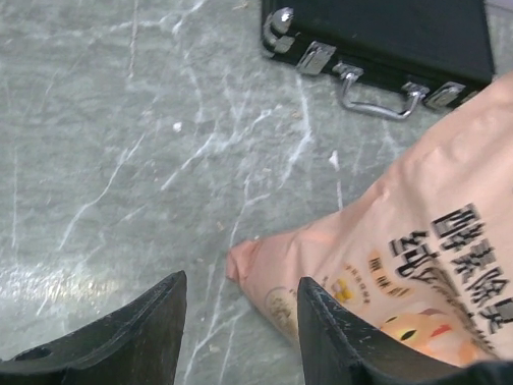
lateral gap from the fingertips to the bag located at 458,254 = Right by 114 mm.
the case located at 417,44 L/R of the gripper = Right.
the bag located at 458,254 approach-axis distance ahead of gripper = 49 mm.
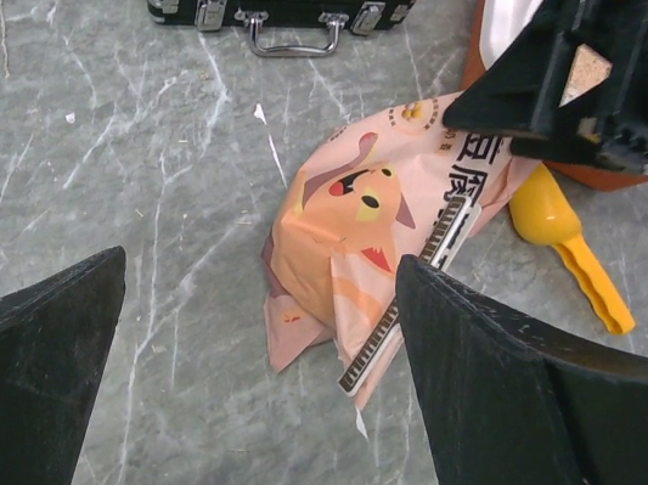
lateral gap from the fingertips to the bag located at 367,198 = Right by 68 mm.
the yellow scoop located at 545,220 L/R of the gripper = Right.
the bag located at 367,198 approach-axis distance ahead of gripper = 140 mm.
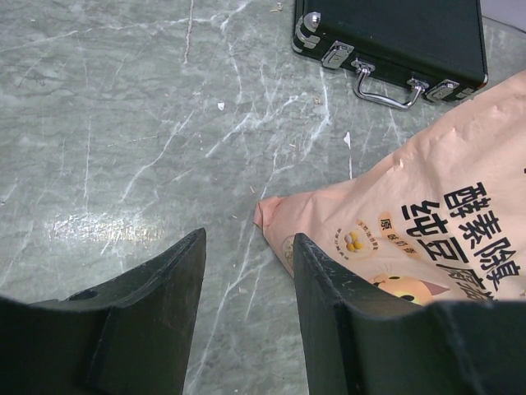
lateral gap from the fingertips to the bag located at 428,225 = Right by 115 mm.
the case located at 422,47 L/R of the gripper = Right.
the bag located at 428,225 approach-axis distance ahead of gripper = 41 mm.
